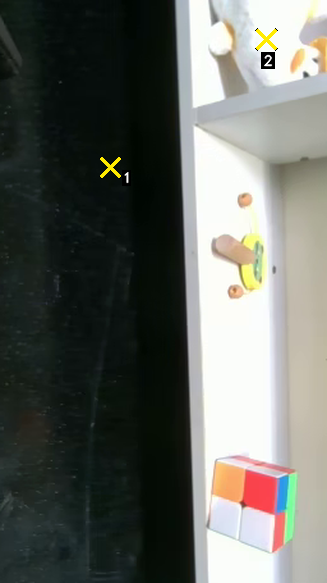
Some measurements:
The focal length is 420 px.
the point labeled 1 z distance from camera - 0.358 metres
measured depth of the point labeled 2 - 0.294 metres
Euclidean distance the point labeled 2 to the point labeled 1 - 0.152 metres
